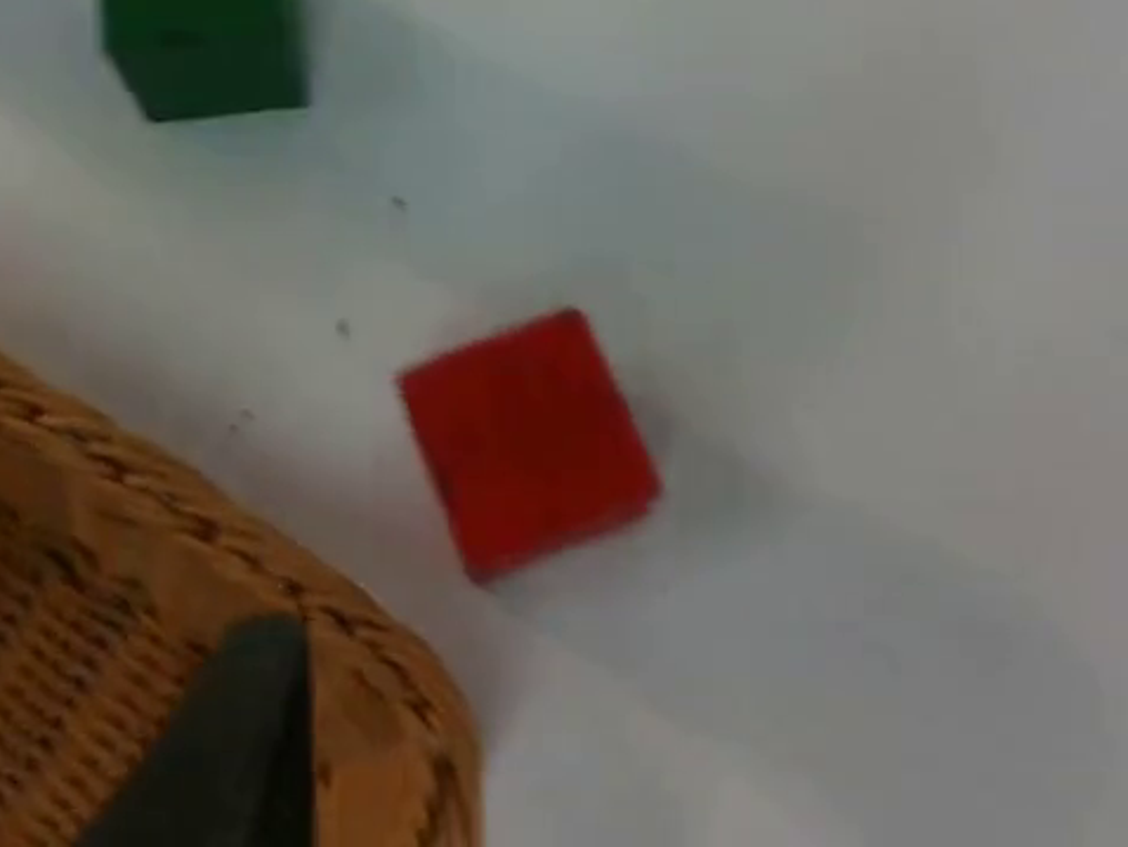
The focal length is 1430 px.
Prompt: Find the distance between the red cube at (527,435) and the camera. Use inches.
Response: Estimated at 13.2 in.

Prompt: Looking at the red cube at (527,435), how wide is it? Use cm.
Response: I'd say 4.8 cm.

